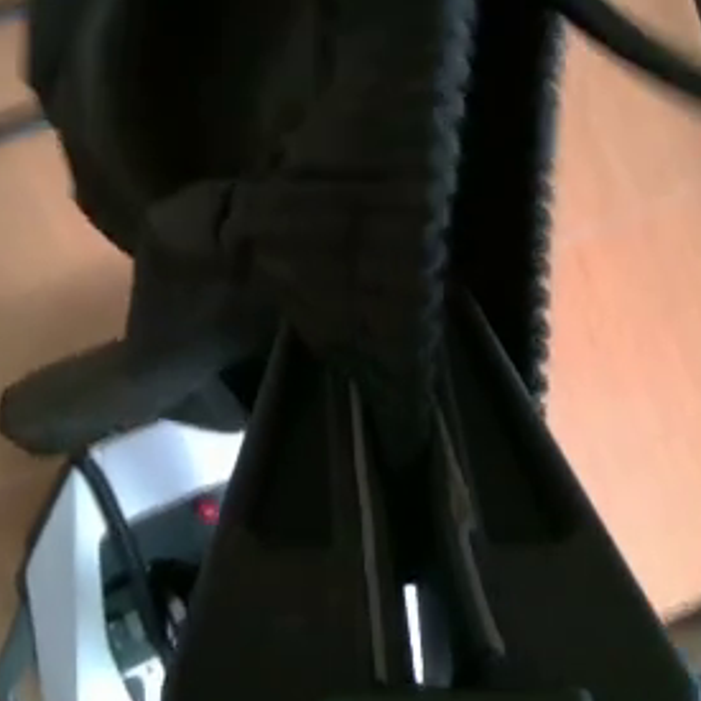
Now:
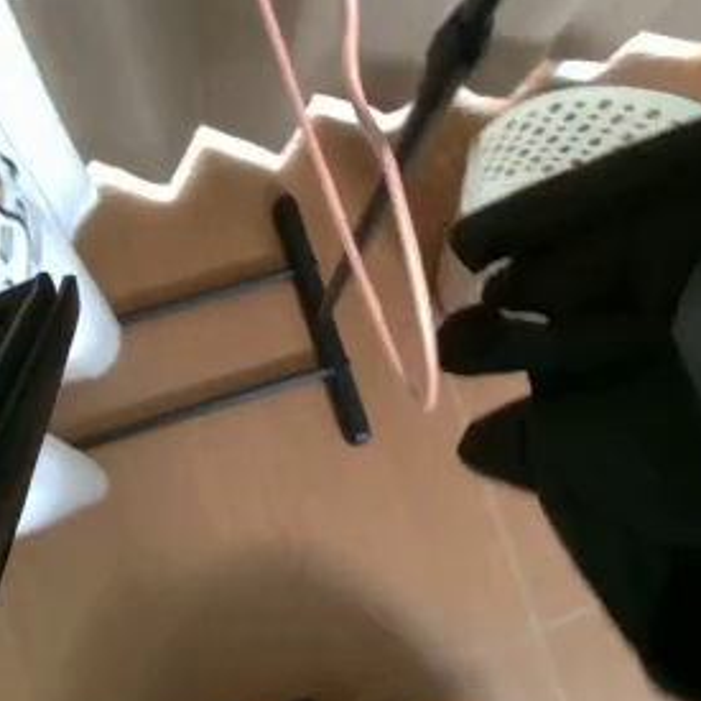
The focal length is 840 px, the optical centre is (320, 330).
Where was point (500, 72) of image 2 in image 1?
out of view
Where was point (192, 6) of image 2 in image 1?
out of view
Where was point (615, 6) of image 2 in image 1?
out of view
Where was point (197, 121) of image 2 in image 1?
out of view
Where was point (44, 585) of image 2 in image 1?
out of view
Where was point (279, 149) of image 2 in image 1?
out of view
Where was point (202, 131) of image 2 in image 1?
out of view
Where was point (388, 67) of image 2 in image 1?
out of view
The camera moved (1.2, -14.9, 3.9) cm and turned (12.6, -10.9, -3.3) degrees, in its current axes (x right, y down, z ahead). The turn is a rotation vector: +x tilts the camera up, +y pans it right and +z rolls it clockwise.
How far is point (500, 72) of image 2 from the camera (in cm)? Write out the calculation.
Match in image 1: out of view, so can't triangulate
Estimated depth ≈ 131.5 cm
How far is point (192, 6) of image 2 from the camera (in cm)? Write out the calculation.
Match in image 1: out of view, so can't triangulate
Estimated depth ≈ 92.4 cm
